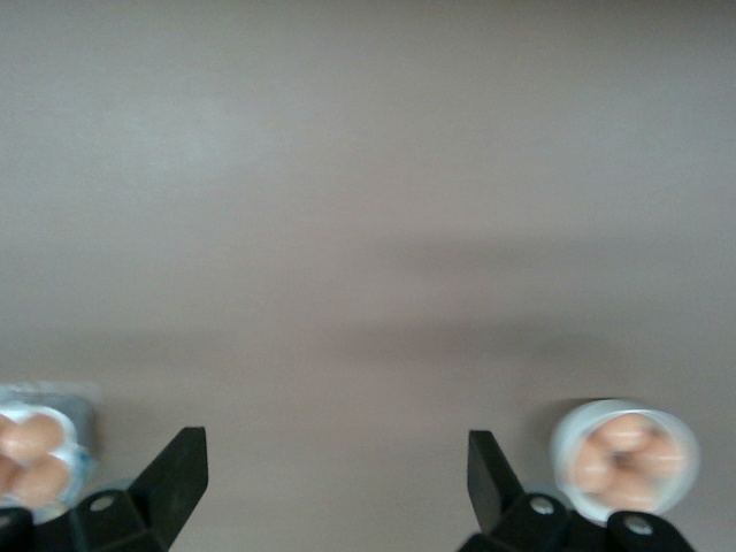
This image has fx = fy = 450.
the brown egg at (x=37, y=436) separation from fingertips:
38.3 cm
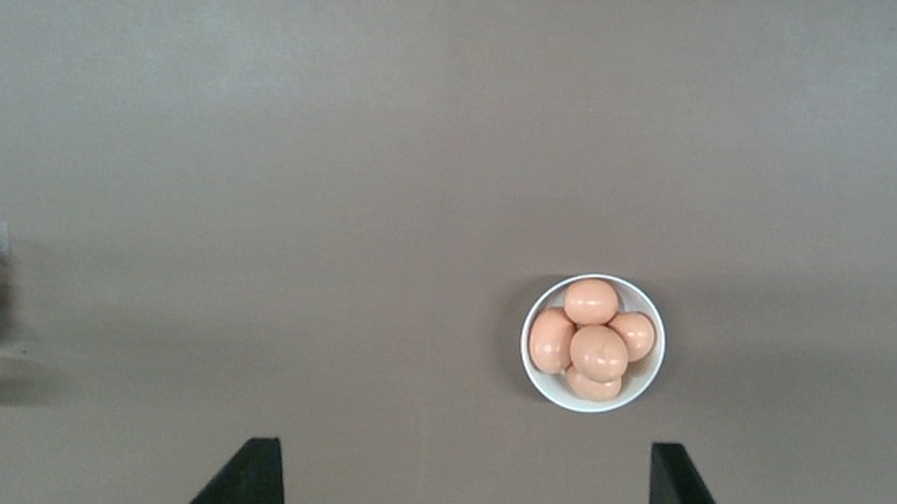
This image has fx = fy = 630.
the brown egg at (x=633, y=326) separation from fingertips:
37.4 cm
